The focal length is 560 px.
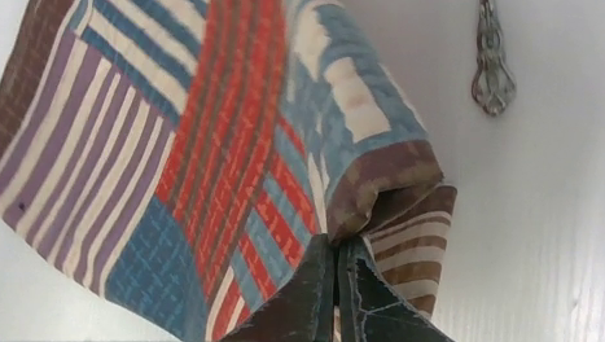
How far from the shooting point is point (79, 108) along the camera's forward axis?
16.22 inches

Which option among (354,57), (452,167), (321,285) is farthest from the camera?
(452,167)

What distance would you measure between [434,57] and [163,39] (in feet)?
0.556

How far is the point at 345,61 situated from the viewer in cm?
15.5

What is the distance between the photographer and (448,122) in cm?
33.3

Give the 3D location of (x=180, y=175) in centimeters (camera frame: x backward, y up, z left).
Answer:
(-34.3, -0.3, 7.3)

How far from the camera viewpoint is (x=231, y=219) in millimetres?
287

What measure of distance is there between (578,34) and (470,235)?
5.13 inches

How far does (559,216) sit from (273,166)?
0.559ft

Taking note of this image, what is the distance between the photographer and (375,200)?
5.18 inches

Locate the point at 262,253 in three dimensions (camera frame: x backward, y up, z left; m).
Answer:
(-0.254, -0.037, 0.018)

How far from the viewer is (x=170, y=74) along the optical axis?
35.8 centimetres

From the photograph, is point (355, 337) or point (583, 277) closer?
point (355, 337)

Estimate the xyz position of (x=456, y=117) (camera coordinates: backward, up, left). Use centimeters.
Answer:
(-33.2, 3.2, -9.3)

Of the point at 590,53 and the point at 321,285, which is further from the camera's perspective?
the point at 590,53

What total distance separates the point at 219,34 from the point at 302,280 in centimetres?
22.5

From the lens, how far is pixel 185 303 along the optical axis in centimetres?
33.8

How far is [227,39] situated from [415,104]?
120mm

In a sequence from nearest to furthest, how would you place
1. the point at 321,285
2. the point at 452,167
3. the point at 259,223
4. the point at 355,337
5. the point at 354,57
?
1. the point at 355,337
2. the point at 321,285
3. the point at 354,57
4. the point at 259,223
5. the point at 452,167

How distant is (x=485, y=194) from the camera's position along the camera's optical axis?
0.324 metres

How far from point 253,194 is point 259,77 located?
0.056m

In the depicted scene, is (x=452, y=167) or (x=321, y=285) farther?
(x=452, y=167)

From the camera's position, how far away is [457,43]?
1.094 ft
